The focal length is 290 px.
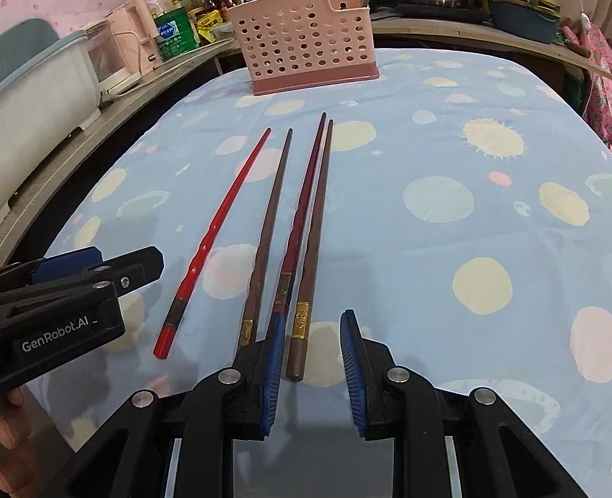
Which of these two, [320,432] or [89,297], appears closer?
[89,297]

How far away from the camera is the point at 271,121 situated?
0.984 feet

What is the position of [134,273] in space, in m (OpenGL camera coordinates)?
(-0.084, -0.012, -0.123)

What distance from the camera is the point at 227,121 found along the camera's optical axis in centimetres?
33.3

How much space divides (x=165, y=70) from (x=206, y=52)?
0.108 metres

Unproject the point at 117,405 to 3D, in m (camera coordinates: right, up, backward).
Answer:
(-0.115, -0.095, -0.128)

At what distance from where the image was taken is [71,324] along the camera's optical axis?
6.8cm

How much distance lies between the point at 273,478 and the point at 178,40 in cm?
96.5

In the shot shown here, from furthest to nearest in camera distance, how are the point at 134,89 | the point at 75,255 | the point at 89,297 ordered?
the point at 134,89
the point at 75,255
the point at 89,297

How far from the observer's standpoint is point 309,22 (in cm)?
28.4

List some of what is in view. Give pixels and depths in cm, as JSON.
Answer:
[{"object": "red chopstick", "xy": [216, 226], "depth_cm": 20.2}, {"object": "pink perforated utensil holder", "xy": [304, 44], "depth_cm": 31.4}, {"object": "brown chopstick", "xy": [270, 226], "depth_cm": 19.1}]

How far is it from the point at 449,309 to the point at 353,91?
0.286 m

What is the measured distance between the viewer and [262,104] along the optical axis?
345 mm

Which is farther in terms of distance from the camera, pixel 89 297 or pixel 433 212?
pixel 433 212

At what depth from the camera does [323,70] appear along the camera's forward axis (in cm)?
33.8

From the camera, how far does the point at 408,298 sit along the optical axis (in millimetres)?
138

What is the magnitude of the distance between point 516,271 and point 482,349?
0.052 metres

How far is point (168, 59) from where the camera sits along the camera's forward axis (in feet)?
2.173
